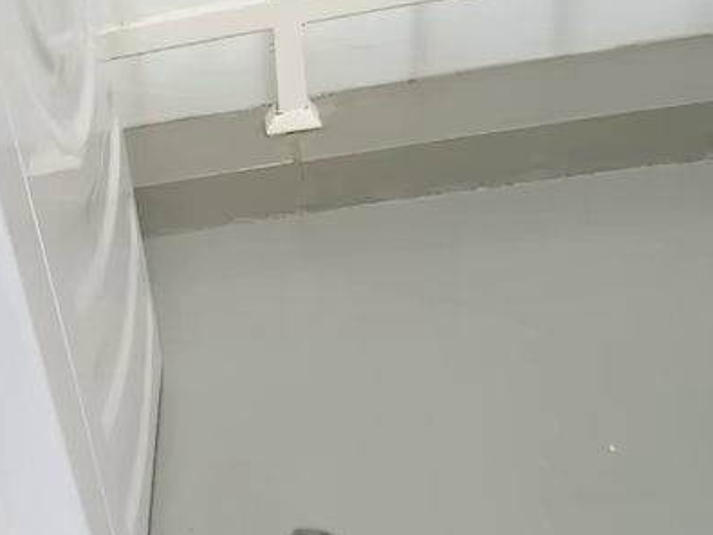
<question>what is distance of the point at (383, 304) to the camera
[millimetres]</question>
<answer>1001 mm</answer>
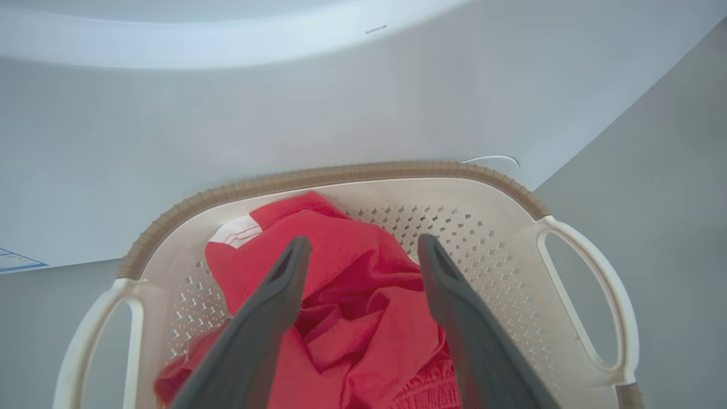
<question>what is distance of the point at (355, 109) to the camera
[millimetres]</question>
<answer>161 mm</answer>
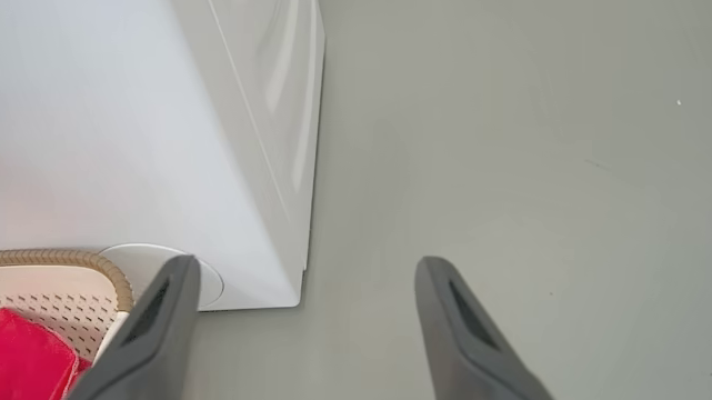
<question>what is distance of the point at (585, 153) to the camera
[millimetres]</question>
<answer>557 mm</answer>
